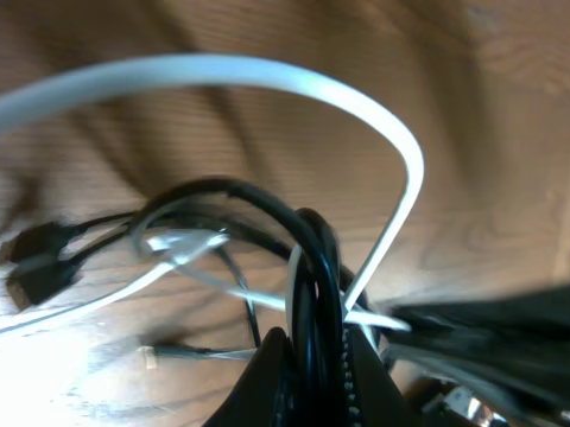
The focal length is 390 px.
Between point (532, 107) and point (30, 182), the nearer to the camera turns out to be point (30, 182).
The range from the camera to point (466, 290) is 50 cm.
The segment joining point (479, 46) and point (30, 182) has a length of 43 cm.
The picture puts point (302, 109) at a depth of 26 cm.
